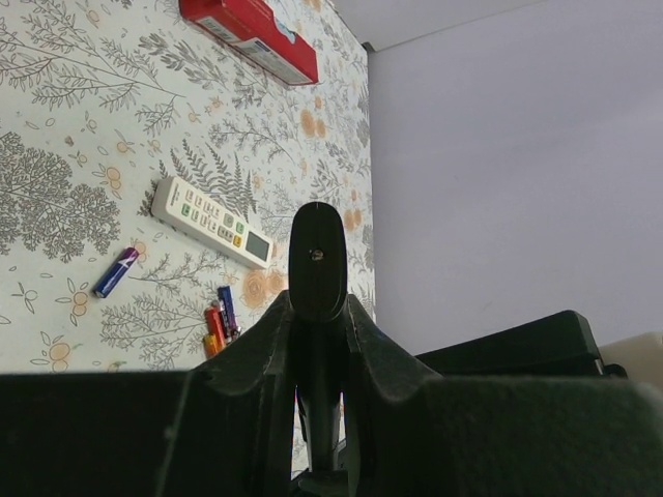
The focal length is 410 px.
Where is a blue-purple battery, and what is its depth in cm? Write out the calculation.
Location: (107, 284)
Edges: (97, 295), (135, 249)
Apparent span = √((135 − 97)² + (295 − 249)²) = 60 px
Actual span ≈ 4.3 cm
Depth = focal length × actual span ÷ apparent span = 410 × 4.3 ÷ 60 = 29.4 cm
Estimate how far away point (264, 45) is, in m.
0.42
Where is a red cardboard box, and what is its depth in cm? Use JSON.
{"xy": [247, 25], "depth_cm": 39.1}
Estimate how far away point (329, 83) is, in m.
0.65
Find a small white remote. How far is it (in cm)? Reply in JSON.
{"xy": [180, 204], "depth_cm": 33.9}
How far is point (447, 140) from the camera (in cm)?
78.2
